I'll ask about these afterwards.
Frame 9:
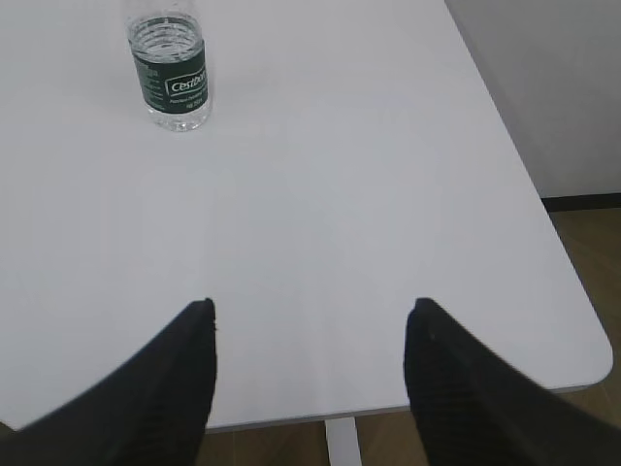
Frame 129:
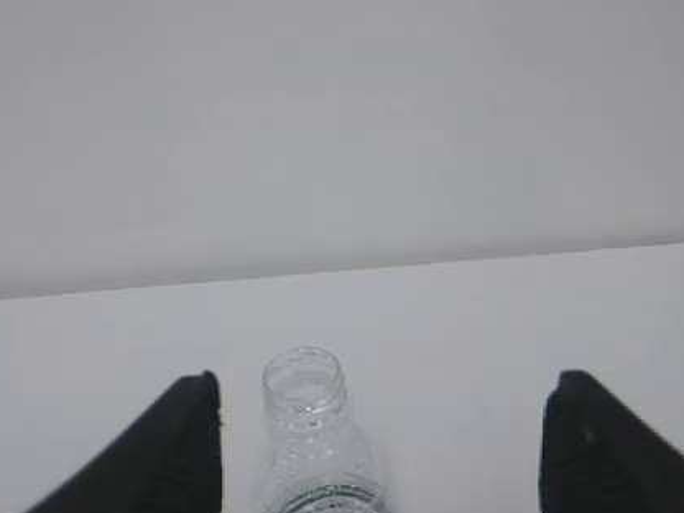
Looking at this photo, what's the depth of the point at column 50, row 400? roughly 54.0 centimeters
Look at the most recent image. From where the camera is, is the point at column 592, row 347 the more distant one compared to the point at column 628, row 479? yep
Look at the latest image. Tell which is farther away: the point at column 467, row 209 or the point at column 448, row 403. the point at column 467, row 209
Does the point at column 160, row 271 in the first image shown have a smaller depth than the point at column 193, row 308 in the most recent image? yep
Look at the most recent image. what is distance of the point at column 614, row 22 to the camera roughly 50.8 centimeters
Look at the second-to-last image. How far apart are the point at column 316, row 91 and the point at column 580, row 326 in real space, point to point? roughly 31.4 centimeters
